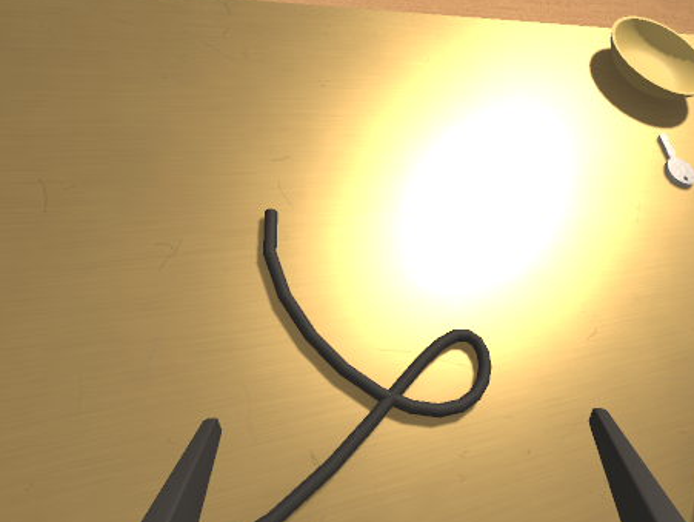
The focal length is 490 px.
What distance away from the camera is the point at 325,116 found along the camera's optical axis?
301mm

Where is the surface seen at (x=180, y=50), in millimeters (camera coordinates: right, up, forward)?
(-96, 123, 306)

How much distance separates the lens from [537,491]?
208 mm

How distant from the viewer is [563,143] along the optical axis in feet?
1.088

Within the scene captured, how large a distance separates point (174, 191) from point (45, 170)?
57 mm

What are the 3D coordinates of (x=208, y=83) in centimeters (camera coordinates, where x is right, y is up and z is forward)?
(-7.8, 10.1, 29.6)

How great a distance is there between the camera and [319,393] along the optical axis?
21.5 centimetres

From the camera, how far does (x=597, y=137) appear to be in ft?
1.124

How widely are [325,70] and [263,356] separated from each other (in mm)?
195

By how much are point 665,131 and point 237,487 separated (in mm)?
386

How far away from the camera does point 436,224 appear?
275 millimetres

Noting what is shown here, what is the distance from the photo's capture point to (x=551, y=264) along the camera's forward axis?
276mm

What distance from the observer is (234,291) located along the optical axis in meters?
0.233
